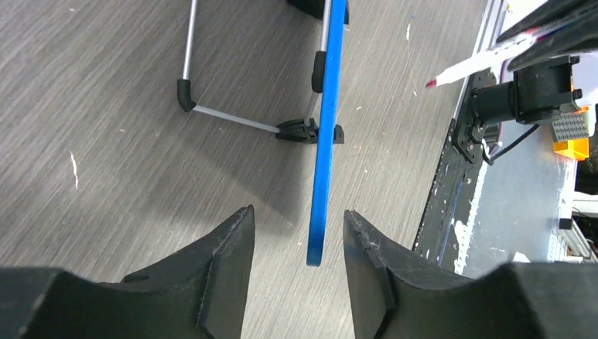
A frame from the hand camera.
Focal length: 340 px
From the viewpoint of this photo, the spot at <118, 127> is 0.249 m away.
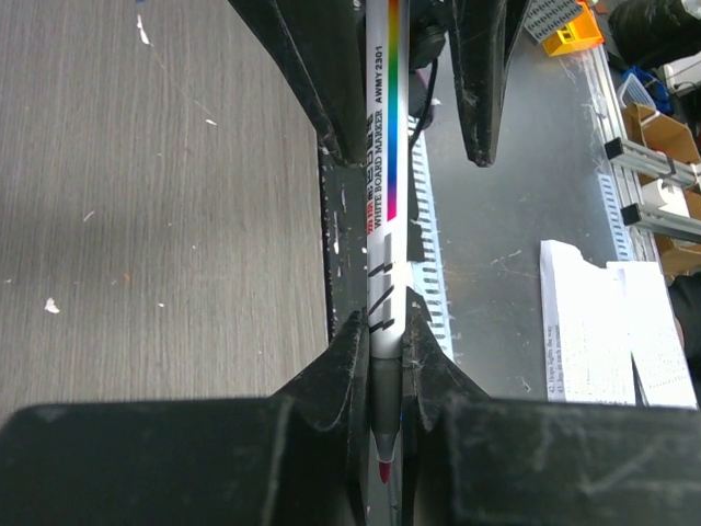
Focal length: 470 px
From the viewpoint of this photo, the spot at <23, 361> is 0.296 m away.
